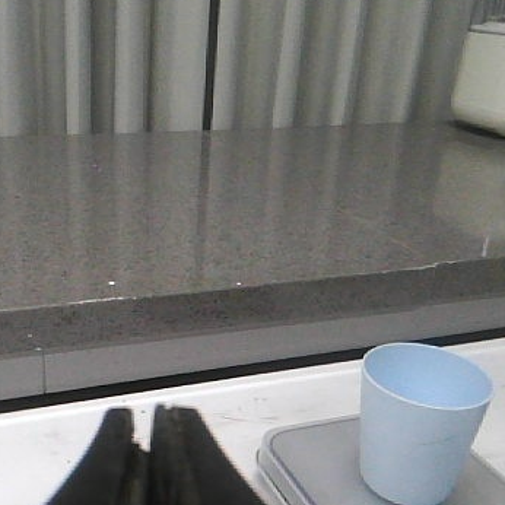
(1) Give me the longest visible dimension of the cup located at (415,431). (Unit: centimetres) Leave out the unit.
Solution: 10.2
